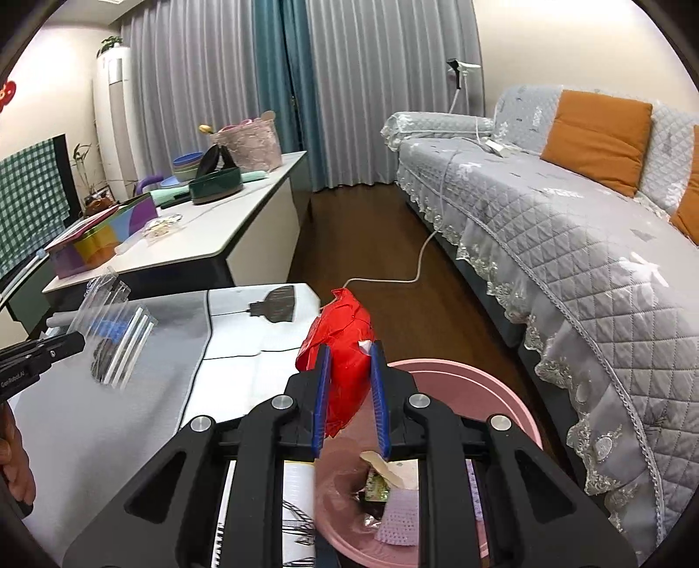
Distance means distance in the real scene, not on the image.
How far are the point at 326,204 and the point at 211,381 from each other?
161.5cm

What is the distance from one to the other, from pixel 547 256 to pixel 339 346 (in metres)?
0.45

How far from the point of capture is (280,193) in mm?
662

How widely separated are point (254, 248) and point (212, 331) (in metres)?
0.18

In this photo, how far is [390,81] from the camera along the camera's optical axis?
5.217ft

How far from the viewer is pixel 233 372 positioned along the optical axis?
263mm

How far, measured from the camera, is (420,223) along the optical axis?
52.73 inches

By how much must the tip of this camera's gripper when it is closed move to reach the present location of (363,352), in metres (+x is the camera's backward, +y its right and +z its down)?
(0.011, 0.005, -0.007)

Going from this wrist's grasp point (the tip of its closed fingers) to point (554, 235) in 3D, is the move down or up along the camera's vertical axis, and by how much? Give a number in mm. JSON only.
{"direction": "up", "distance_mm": 125}

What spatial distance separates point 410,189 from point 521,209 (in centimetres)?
90.7

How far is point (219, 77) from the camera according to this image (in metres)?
1.44

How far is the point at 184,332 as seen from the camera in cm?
32.1

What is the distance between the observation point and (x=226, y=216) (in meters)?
0.44

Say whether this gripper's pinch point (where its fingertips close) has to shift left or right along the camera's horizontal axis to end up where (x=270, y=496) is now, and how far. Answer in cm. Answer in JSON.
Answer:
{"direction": "left", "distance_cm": 1.9}

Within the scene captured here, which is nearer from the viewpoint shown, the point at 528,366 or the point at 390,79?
the point at 528,366

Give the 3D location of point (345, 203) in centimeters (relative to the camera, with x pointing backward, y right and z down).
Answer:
(-172.1, -2.6, -55.0)

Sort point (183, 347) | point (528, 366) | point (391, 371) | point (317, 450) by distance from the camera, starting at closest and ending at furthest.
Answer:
point (317, 450)
point (391, 371)
point (183, 347)
point (528, 366)

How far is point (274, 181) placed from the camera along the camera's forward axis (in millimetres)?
632

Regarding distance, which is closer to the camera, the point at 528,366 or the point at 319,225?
the point at 528,366

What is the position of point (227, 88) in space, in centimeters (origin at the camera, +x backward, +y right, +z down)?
(-150.5, -94.8, -154.0)

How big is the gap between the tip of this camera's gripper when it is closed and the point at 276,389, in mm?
143

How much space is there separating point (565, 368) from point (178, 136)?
2.63m

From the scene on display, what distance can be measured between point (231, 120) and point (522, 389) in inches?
92.63

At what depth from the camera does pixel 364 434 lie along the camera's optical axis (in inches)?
13.40

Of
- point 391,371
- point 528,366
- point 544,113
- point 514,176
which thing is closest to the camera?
point 391,371

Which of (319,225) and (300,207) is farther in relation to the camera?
(319,225)

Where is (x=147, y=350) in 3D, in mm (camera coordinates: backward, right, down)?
(-299, -290, 92)
